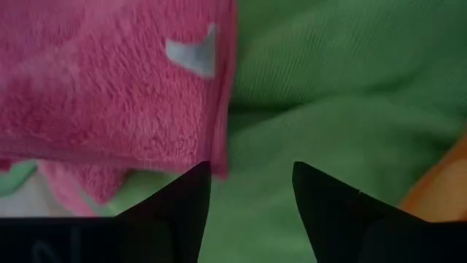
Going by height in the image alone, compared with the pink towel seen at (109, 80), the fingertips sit lower.
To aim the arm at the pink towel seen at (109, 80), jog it 3.4 inches left and 1.5 inches up.
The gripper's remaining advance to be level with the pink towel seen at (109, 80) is 1.8 inches.
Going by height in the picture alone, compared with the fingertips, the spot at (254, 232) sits lower.
